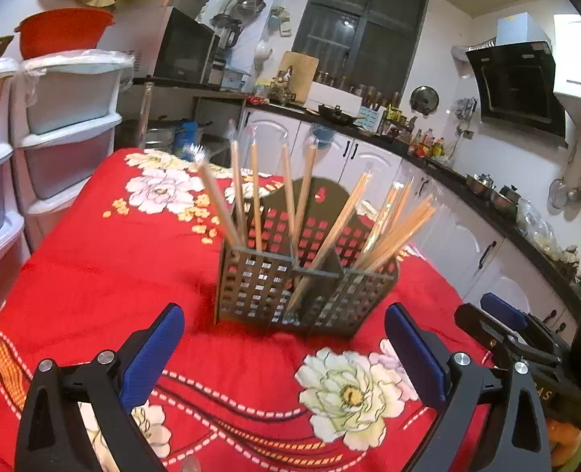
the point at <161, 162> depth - 514 mm
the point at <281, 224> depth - 273 mm
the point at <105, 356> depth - 59 mm
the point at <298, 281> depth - 234 mm
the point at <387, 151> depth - 1684 mm
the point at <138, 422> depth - 131 mm
